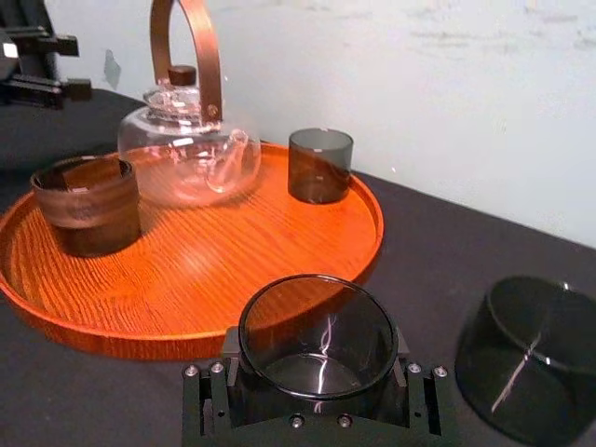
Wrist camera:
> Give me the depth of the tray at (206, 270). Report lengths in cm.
28.3
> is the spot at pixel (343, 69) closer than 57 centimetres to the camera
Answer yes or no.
yes
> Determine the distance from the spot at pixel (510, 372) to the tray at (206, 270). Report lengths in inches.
8.2
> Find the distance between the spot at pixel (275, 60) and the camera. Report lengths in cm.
49.5
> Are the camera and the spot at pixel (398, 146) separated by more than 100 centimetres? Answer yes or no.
no
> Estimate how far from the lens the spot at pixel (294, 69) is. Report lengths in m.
0.481
